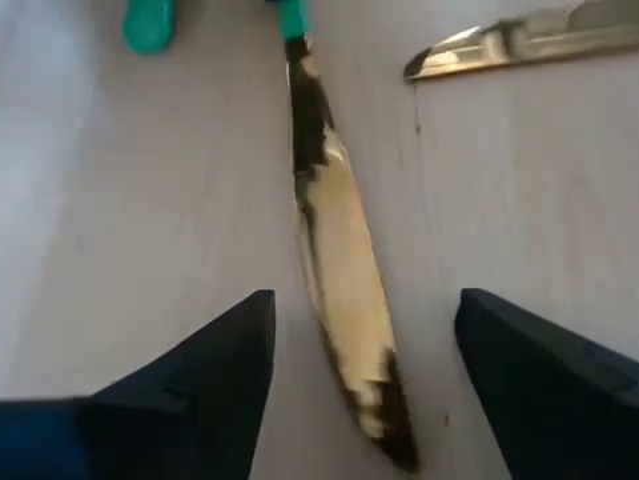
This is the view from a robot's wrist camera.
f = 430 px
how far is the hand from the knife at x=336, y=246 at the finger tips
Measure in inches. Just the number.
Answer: 0.8
